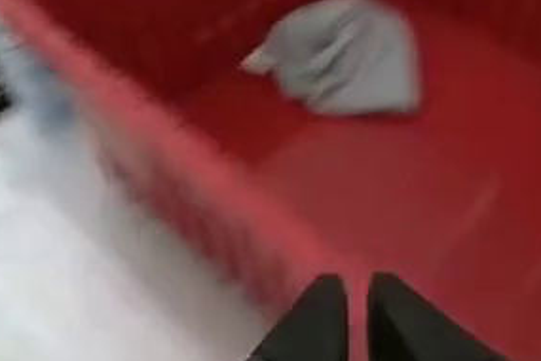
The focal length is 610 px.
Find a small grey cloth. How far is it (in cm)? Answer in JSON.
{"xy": [340, 56], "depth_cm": 63.7}
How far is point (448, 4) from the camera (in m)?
0.676
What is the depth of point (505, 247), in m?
0.530
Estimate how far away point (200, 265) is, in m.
0.581
